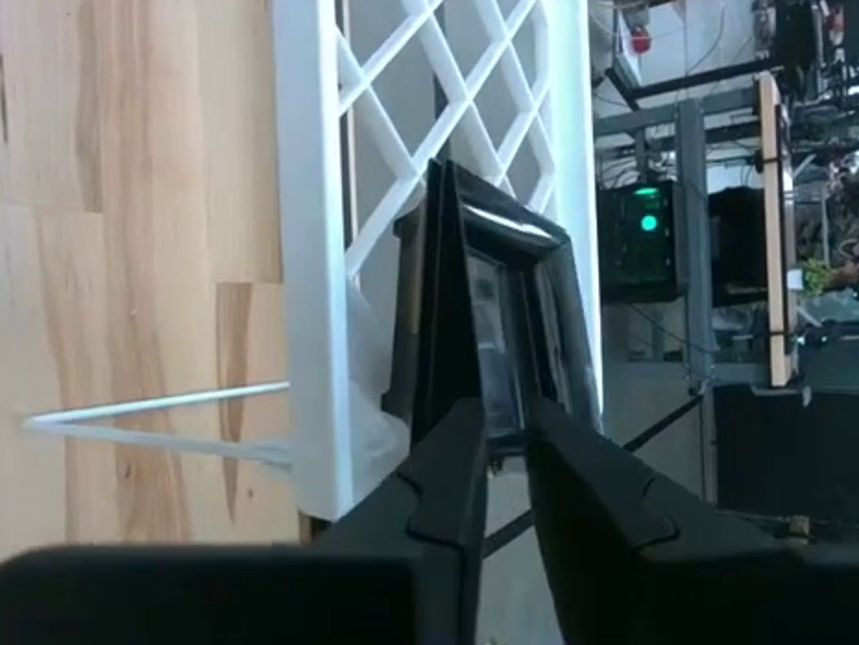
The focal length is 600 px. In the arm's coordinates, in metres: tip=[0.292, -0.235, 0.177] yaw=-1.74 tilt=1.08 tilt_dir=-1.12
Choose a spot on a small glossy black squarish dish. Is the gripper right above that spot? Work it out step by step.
Small glossy black squarish dish: at (483, 326)
Where the gripper would land: (386, 421)
Error right in the image ~ 0.016 m
Error up in the image ~ 0.021 m
Image right, in the arm's axes = (cos(yaw), sin(yaw)) = (cos(-1.74), sin(-1.74)) = (-0.168, -0.986)
Image up, in the arm's axes = (-sin(yaw), cos(yaw)) = (0.986, -0.168)
Move = error right * image right + error up * image up = 0.016 * (-0.168, -0.986) + 0.021 * (0.986, -0.168) = (0.018, -0.019) m
New position = tip + move = (0.292, -0.235) + (0.018, -0.019) = (0.310, -0.254) m
Distance to move = sqrt(0.018**2 + (-0.019)**2) = 0.026 m
Lined up (within 0.02 m)? 0.026 >= 0.02, so no
